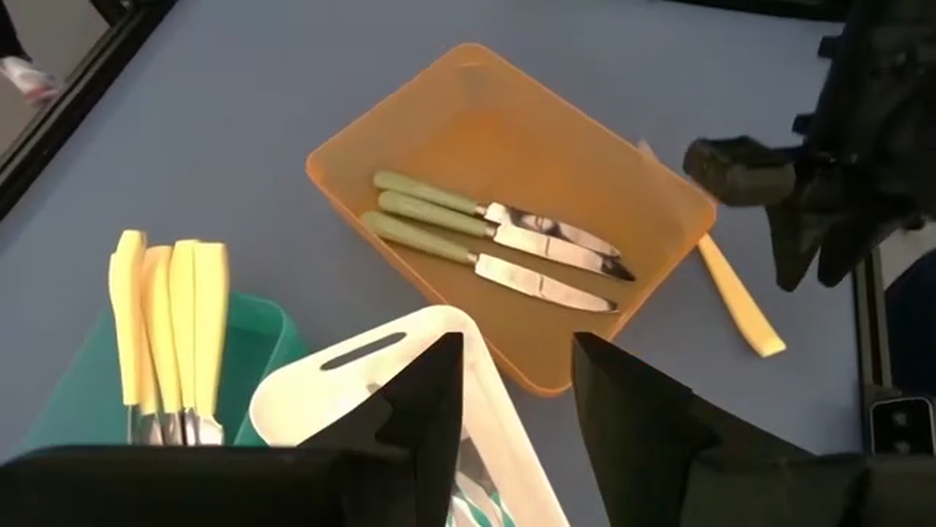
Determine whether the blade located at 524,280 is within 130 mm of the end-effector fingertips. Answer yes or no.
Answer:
no
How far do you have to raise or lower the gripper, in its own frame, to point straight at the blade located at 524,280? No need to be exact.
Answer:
83 mm down
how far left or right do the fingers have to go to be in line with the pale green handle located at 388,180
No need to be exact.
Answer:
84 mm to the left
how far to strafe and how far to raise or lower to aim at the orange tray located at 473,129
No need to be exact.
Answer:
11 mm to the left, then 26 mm up
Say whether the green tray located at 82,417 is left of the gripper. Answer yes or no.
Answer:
yes
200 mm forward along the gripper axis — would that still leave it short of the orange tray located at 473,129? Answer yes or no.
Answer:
yes
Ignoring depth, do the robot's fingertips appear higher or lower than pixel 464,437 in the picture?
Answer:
higher
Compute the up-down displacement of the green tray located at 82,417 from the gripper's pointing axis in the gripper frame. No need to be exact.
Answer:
136 mm down
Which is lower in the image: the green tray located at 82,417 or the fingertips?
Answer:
the green tray located at 82,417
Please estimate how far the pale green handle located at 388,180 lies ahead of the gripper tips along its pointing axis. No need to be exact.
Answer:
about 315 mm
